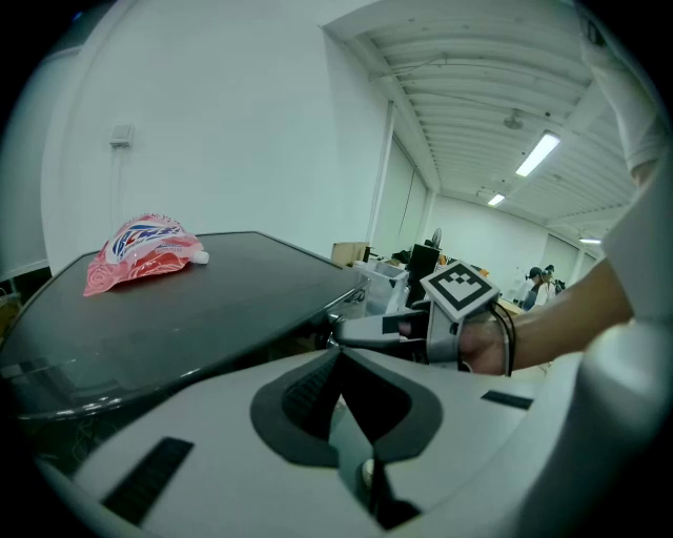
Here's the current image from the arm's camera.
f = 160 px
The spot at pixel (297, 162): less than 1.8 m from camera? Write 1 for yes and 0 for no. 1
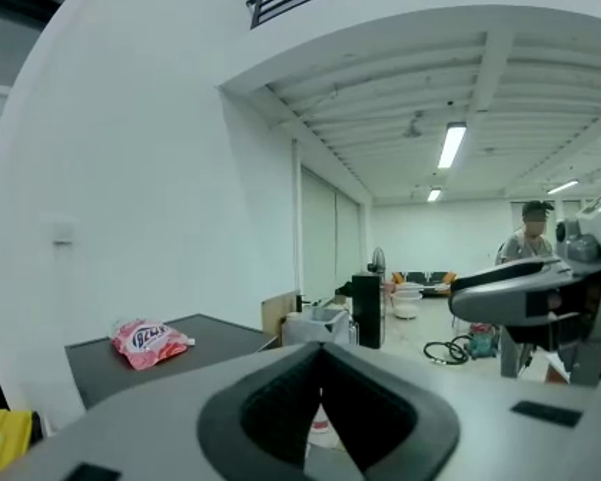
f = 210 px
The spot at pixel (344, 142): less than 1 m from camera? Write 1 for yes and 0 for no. 0
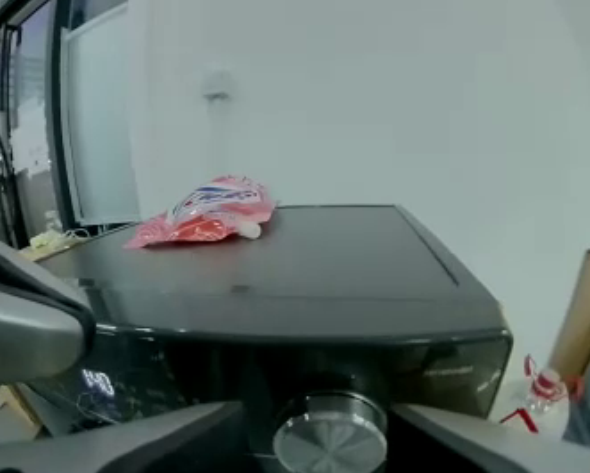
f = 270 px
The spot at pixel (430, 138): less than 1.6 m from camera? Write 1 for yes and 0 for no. 1
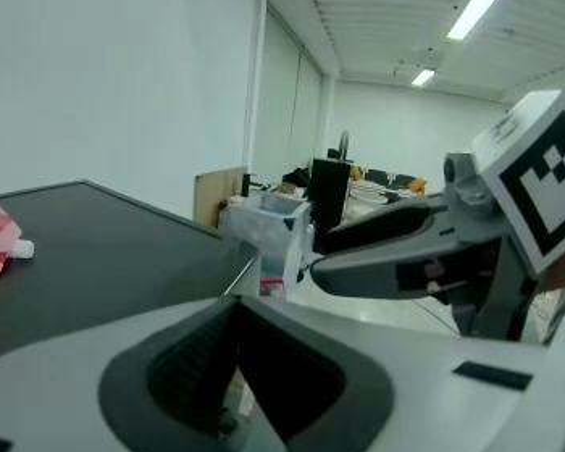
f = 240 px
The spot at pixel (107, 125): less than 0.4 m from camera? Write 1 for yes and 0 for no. 0
